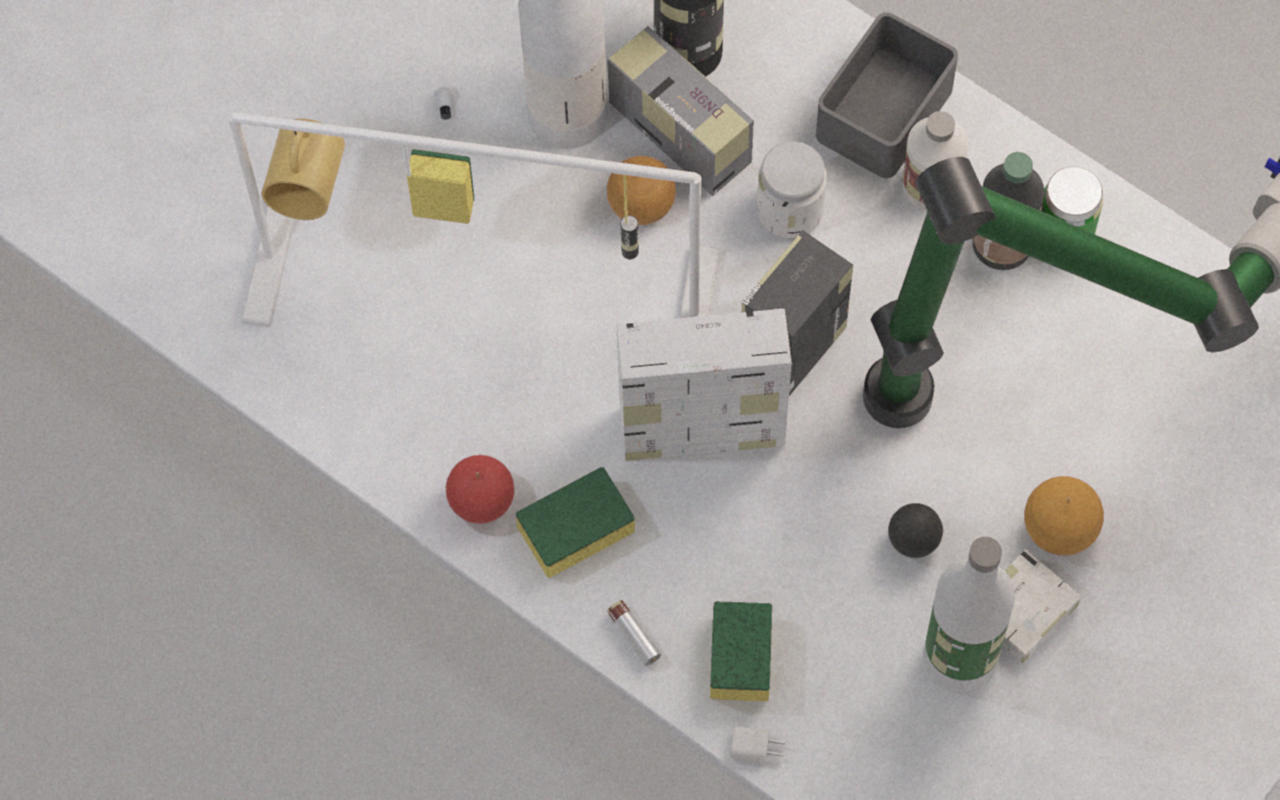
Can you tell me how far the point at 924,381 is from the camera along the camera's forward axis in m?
3.336

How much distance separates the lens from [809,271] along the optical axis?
325.8 centimetres

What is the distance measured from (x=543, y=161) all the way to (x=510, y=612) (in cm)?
48.2

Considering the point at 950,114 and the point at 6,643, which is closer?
the point at 950,114

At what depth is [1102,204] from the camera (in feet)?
11.038

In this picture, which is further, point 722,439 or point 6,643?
point 6,643

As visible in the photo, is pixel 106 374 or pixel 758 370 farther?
pixel 106 374

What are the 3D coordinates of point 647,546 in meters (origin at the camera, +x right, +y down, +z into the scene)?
(0.008, 0.151, 3.303)

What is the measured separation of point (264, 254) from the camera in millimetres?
3431

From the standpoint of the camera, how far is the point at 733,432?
3300 mm

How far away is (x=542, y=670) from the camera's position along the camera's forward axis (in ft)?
13.675

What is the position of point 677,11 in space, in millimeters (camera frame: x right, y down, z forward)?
(40, -412, 3391)

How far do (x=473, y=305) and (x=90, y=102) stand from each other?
495 millimetres

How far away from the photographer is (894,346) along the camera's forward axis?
10.505ft

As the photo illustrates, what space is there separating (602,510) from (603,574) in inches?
2.67

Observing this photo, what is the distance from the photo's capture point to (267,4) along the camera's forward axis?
3570mm

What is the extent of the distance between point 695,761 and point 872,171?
3.207 ft
